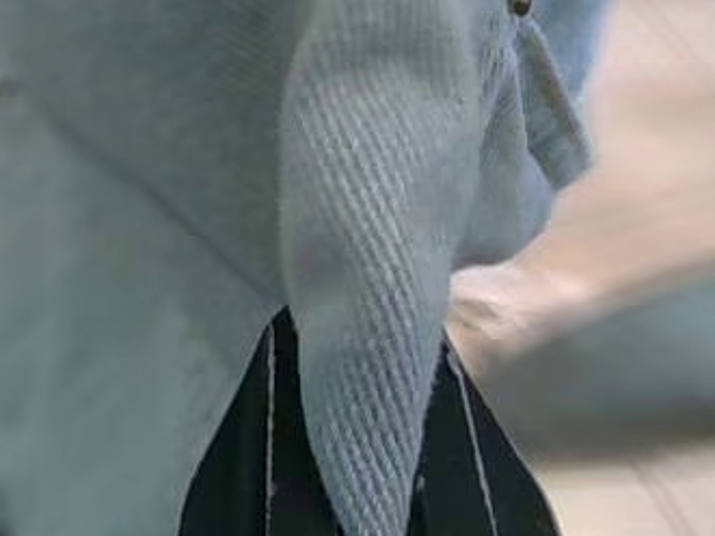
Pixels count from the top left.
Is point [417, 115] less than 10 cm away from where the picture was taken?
Yes.

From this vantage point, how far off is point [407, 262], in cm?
7.1 cm.

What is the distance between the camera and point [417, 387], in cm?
7.2 cm.

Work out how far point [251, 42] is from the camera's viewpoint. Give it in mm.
97 mm.

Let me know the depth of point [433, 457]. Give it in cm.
7.4 cm.

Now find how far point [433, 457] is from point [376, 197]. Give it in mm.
22 mm.

